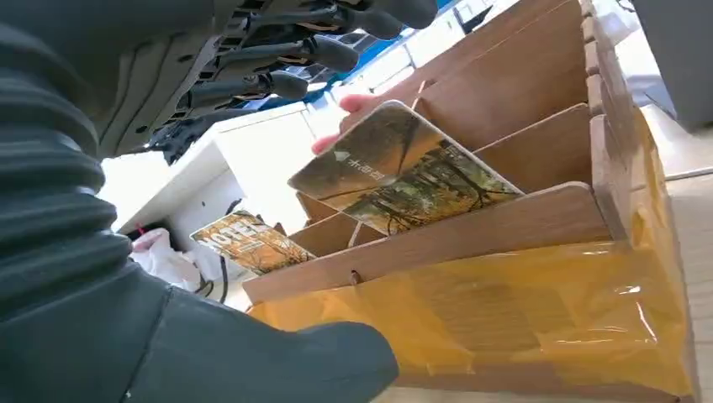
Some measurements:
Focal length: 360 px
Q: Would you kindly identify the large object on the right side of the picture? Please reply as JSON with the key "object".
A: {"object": "wooden organizer with compartments"}
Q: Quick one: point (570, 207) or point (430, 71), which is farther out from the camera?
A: point (430, 71)
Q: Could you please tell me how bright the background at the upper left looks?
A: Very bright and overexposed
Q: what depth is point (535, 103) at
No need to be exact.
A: Roughly 209 millimeters.
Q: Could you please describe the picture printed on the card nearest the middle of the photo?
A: It shows a scene of trees with yellowish foliage.
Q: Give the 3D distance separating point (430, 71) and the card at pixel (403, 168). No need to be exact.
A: 169 millimeters or so.
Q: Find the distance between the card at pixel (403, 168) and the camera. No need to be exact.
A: It's about 106 millimeters away.
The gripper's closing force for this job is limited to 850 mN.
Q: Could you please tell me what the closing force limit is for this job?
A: The closing force limit is 850 mN.
